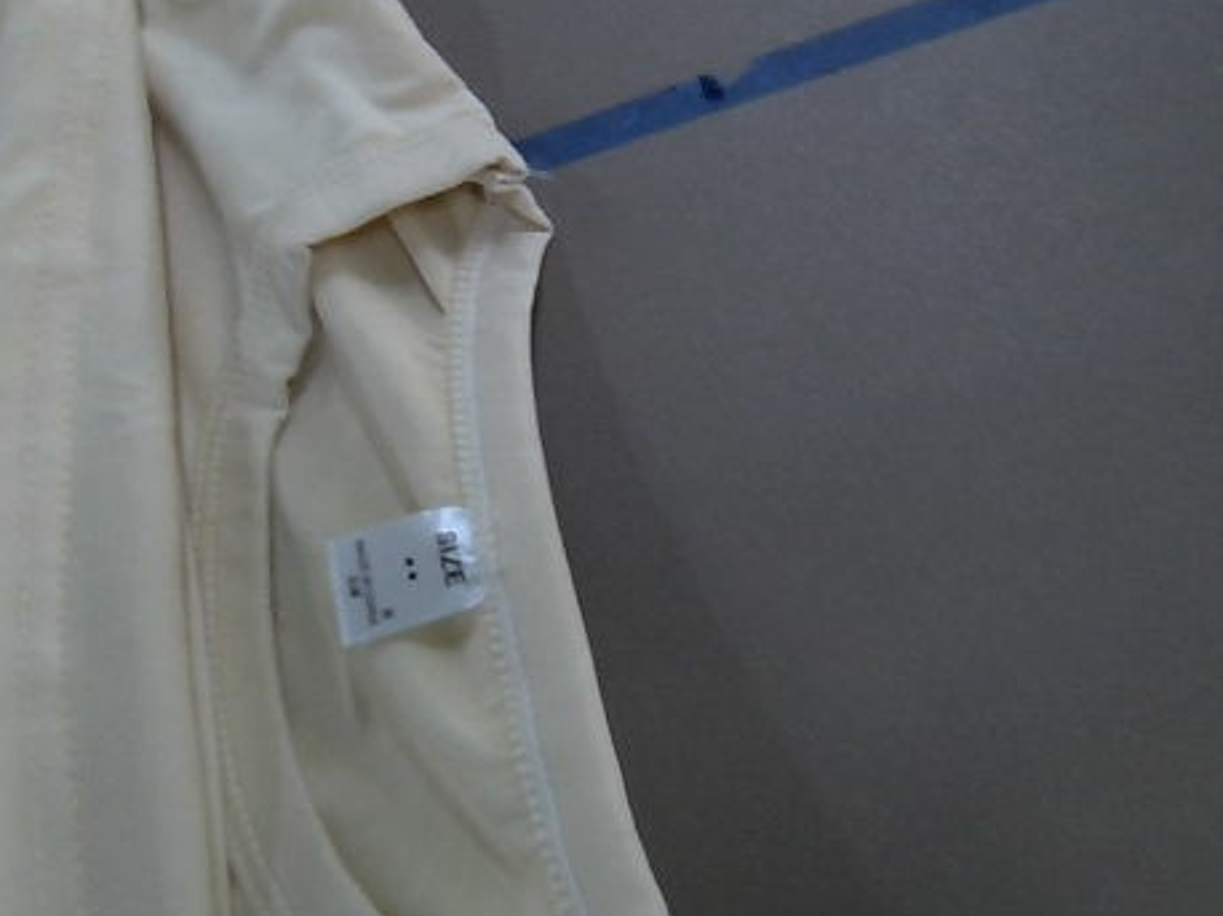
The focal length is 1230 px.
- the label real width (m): 0.03
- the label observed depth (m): 0.23
